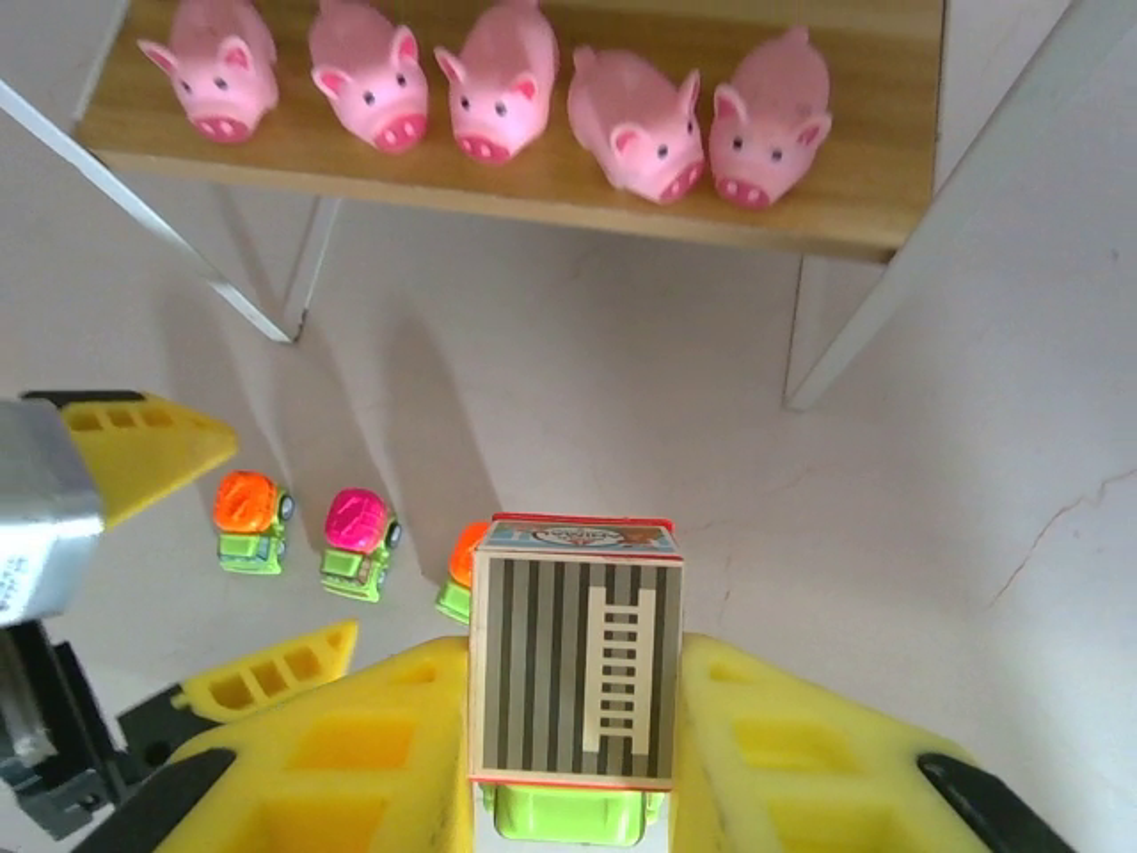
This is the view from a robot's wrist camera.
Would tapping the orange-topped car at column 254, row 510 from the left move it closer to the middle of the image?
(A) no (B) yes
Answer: (B)
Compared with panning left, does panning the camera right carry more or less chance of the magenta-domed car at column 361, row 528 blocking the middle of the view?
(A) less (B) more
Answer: (A)
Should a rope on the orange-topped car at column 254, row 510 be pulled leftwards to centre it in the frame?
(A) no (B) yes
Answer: (A)
